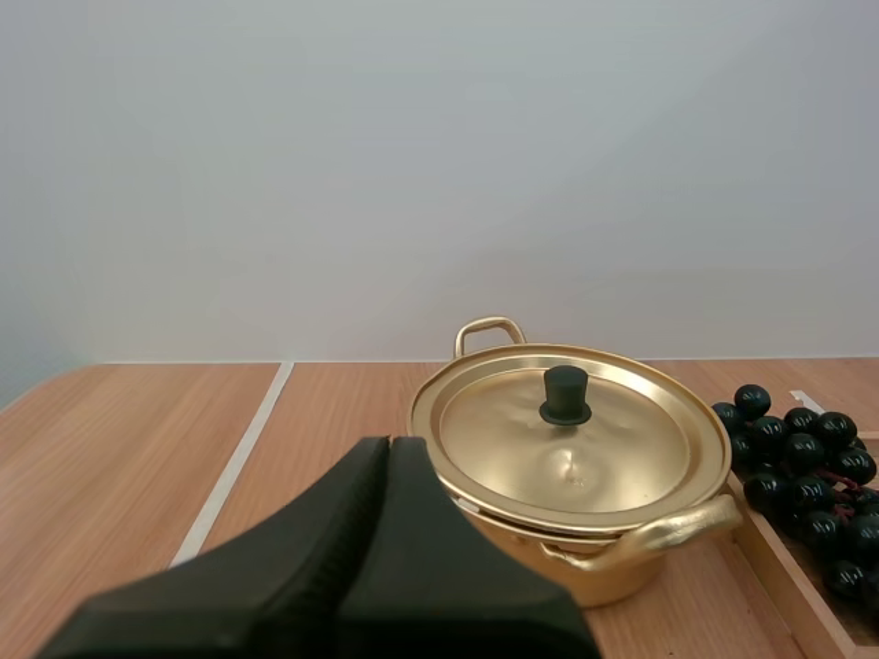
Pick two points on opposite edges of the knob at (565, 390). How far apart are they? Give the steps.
Real size ≈ 3.1 cm
Edge pixels: (565, 365), (565, 424)
Size in pixels = 424 - 365 = 59 px
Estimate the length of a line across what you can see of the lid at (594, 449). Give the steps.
Real size ≈ 16.4 cm
Edge pixels: (419, 391), (717, 490)
Size in pixels = √((717 - 419)² + (490 - 391)²) = 314 px
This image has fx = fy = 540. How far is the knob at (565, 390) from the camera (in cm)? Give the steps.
Depth = focal length × real size / size in pixels = 540 × 3.1 / 59 = 28.4 cm
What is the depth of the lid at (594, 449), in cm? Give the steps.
Depth = focal length × real size / size in pixels = 540 × 16.4 / 314 = 28.2 cm
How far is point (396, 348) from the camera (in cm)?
50.2
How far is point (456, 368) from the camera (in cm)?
34.4
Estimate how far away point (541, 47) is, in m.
0.391
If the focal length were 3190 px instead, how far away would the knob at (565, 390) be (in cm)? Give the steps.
Depth = focal length × real size / size in pixels = 3190 × 3.1 / 59 = 167.6 cm
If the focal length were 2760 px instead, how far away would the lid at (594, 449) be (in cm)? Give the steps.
Depth = focal length × real size / size in pixels = 2760 × 16.4 / 314 = 144.2 cm
